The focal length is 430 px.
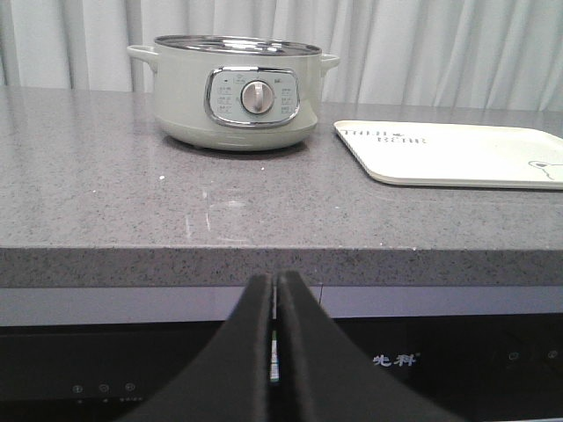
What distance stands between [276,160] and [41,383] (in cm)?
35.9

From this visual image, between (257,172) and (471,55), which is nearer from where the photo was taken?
(257,172)

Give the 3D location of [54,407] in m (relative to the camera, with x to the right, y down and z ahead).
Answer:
(-0.213, 0.212, 0.427)

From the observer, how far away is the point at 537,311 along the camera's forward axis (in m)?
0.45

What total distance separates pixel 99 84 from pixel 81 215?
2.004ft

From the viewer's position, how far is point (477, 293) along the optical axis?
42.7 centimetres

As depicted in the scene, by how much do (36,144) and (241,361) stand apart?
1.955 feet

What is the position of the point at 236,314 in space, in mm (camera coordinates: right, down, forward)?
(-8, 27, 94)

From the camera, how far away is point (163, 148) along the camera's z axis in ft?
1.96

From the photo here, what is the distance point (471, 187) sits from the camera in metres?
0.53

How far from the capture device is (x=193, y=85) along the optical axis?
0.54 meters

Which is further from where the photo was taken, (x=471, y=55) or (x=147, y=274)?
(x=471, y=55)

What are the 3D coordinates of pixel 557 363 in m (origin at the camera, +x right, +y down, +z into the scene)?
(0.319, 0.193, 0.486)

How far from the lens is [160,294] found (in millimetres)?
386

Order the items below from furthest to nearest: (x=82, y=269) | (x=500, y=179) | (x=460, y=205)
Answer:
(x=500, y=179) > (x=460, y=205) > (x=82, y=269)

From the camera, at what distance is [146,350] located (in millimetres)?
413

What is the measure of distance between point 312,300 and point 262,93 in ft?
1.49

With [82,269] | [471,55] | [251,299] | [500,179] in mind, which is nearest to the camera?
[251,299]

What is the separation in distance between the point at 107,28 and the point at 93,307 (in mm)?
681

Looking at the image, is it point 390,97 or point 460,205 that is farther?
point 390,97

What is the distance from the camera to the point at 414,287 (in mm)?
412

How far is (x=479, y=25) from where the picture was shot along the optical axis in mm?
963

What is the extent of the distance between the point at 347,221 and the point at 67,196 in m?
0.28
